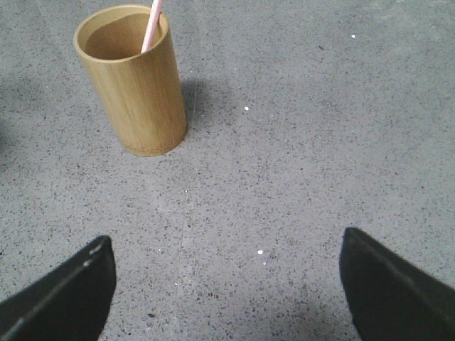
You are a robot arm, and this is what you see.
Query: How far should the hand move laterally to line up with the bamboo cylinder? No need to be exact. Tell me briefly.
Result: Approximately 0.08 m left.
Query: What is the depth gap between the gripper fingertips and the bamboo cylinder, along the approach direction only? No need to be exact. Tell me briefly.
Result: Still 0.20 m.
